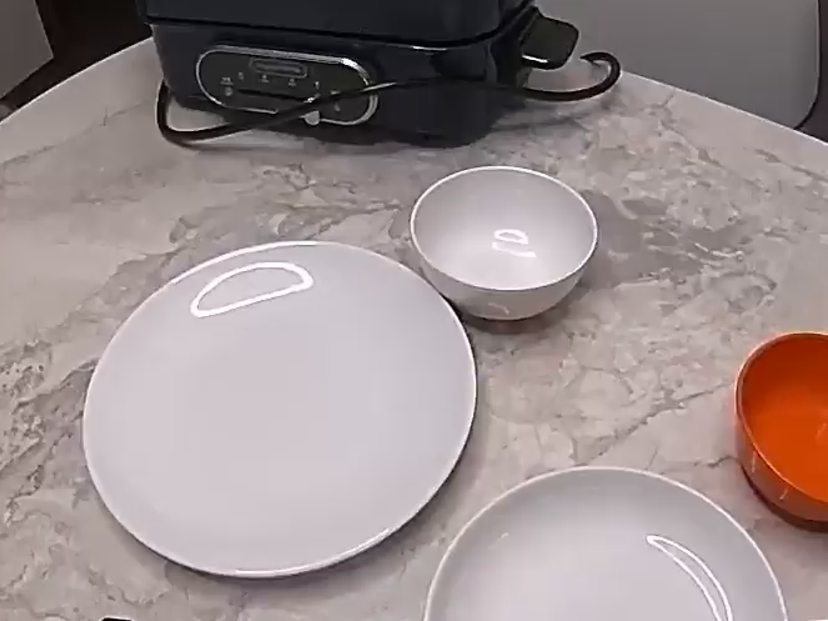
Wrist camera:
After the wrist spins the camera 360 degrees about its viewing axis, where does the large white plate at <284, 405> appear, right or left?
left
If the arm's fingers were set just wide enough for the white bowl at <505, 241>, would they be too wide for the large white plate at <284, 405>?
no
Seen through the front of a slide of this image, which side holds the medium white plate at <602, 619>, left or right?
right
